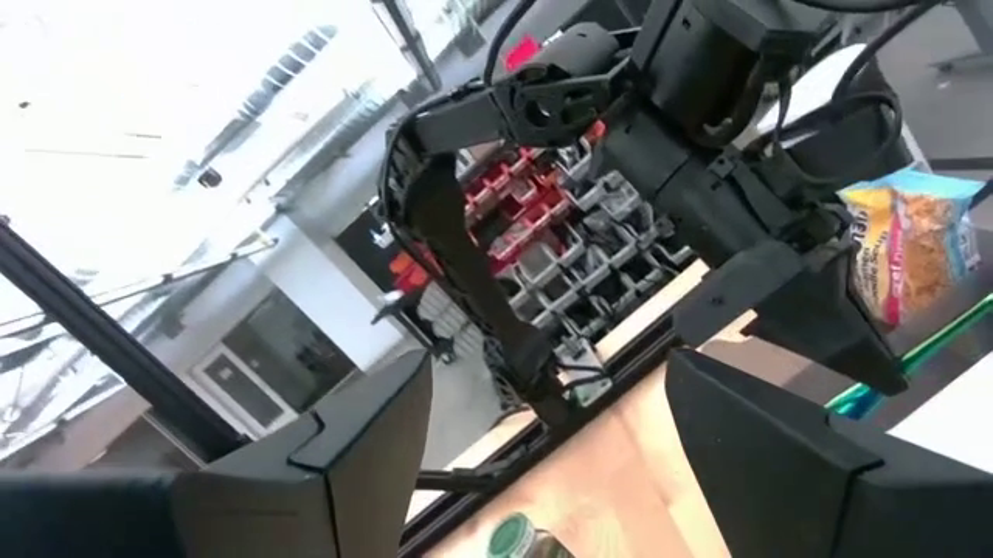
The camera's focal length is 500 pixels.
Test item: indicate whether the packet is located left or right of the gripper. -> Right.
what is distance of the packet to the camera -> 35.1 cm.
